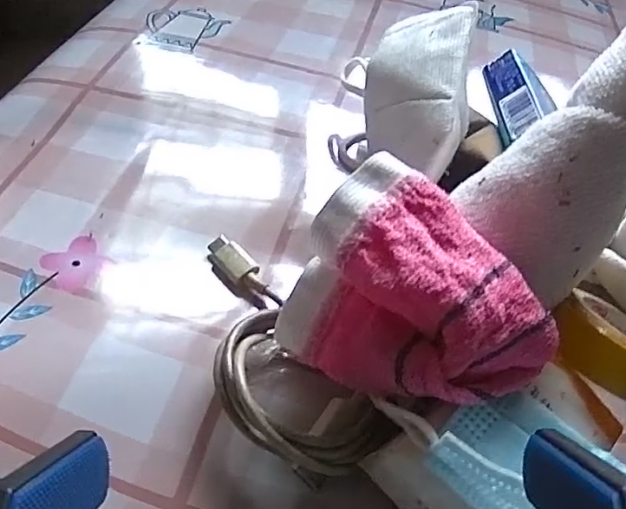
Estimate the real-world distance between the pink cloth at 434,314 and the blue face mask at 486,470.

43 millimetres

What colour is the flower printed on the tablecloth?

The printed flower is pink.

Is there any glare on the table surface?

Yes, bright light is reflecting off the shiny tablecloth in several patches.

How far would I have to move to get from the surface at 129,272 to the surface at 105,158 in a straight line?

Just about 76 millimetres.

More than 270 millimetres between the camera and the pink cloth at 434,314? True or false?

false

Estimate the real-world distance between the white respirator mask at 426,80 and the white rolled towel at 564,166.

That's roughly 81 millimetres.

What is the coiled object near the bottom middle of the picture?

It is a cable with a USB-type plug on its end.

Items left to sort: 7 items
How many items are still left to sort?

7 items

